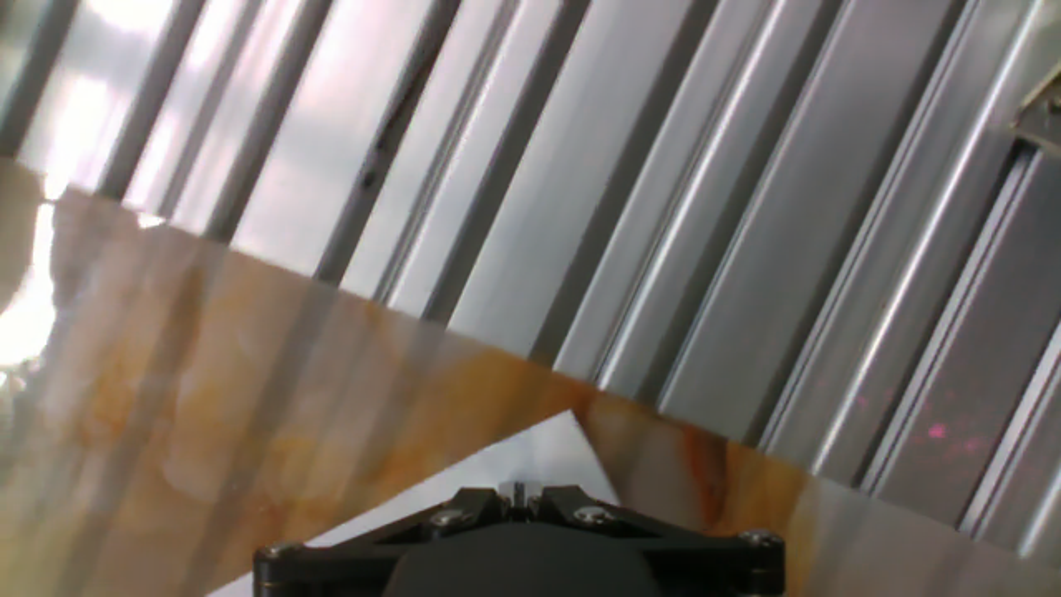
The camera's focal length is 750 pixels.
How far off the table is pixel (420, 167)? About 0.0 centimetres.
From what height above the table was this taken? About 25.8 centimetres.
